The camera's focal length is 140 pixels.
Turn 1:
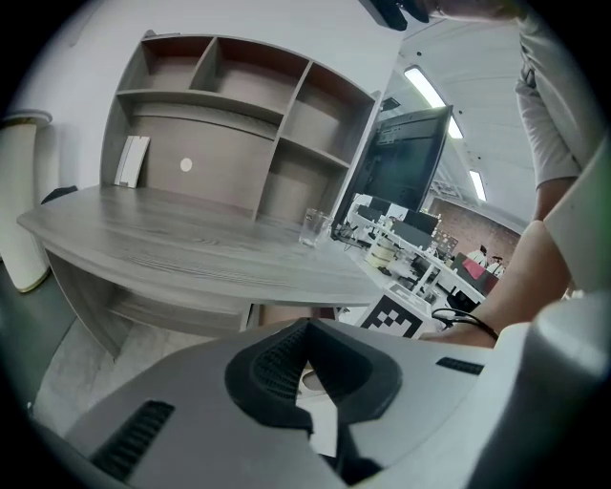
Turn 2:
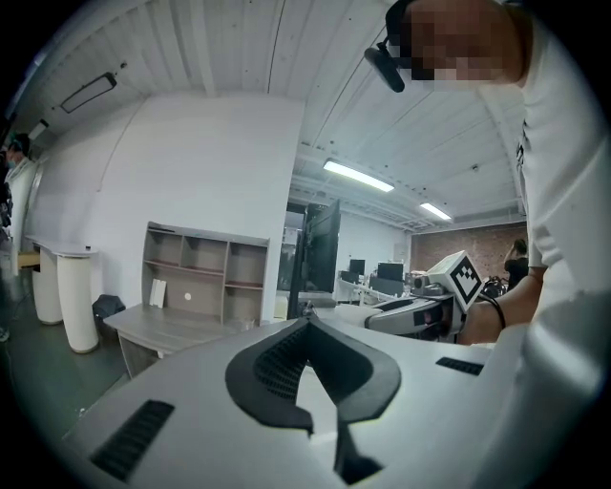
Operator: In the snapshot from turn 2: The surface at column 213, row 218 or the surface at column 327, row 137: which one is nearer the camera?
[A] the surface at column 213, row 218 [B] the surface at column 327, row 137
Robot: [A] the surface at column 213, row 218
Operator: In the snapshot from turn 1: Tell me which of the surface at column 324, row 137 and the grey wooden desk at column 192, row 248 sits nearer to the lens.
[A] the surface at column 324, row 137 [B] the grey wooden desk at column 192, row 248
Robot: [B] the grey wooden desk at column 192, row 248
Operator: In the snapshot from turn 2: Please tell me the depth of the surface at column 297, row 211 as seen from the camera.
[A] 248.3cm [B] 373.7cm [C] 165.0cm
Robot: [B] 373.7cm
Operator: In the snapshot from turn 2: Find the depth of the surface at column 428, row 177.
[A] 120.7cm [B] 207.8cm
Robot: [B] 207.8cm
